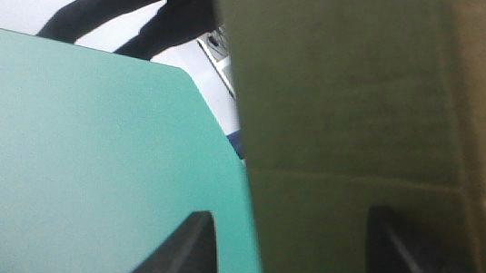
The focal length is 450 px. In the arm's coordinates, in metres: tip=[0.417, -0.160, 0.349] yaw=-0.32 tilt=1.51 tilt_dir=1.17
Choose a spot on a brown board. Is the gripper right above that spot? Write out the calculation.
Brown board: pixel (363, 64)
Going straight down, the gripper lands at: (293, 240)
Gap right in the image ≈ -0.022 m, ignoring height (the point only appears right of the landing spot because of the viewpoint)
Gap up in the image ≈ 0.021 m
Image right, in the arm's axes = (cos(yaw), sin(yaw)) = (cos(-0.32), sin(-0.32)) = (0.949, -0.315)
Image up, in the arm's axes = (-sin(yaw), cos(yaw)) = (0.315, 0.949)
Move = gap right × image right + gap up × image up = -0.022 × (0.949, -0.315) + 0.021 × (0.315, 0.949) = (-0.014, 0.027) m
New position = tip + move = (0.417, -0.160) + (-0.014, 0.027) = (0.403, -0.133) m
Length of the move = √((-0.014)² + 0.027²) = 0.030 m
Lined up (within 0.02 m)? 0.030 ≥ 0.02, so no
